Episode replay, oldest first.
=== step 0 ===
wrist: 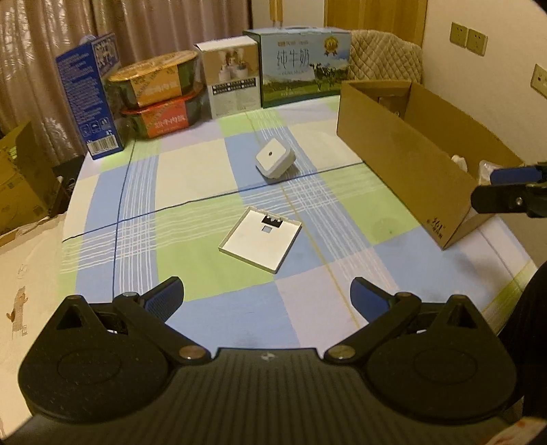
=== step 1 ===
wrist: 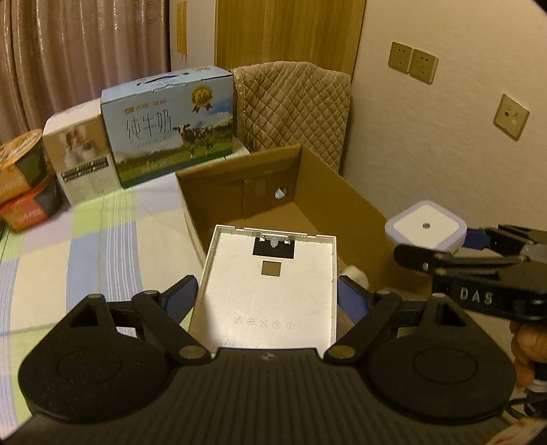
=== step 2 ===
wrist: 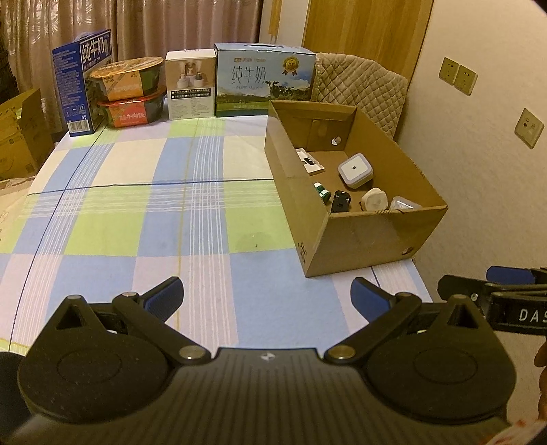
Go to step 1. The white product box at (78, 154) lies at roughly 385 mm from the camera.
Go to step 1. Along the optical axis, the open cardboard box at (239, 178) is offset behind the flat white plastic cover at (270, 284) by 231 mm.
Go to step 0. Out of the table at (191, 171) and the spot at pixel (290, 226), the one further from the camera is the table at (191, 171).
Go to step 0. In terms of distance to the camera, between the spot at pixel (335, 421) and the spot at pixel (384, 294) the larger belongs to the spot at pixel (384, 294).
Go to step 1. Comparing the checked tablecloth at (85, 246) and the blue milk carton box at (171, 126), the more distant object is the blue milk carton box.
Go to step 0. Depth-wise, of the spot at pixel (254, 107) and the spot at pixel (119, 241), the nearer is the spot at pixel (119, 241).
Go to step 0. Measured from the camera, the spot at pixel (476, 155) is 376 mm away.
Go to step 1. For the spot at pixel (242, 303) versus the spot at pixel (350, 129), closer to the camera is the spot at pixel (242, 303).
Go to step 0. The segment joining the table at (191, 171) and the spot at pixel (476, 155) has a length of 570 mm.
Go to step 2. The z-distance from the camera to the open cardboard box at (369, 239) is 320 mm.
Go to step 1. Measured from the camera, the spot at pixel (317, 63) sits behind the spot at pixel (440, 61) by 209 mm.
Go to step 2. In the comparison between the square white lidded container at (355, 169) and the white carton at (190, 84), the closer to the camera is the square white lidded container.
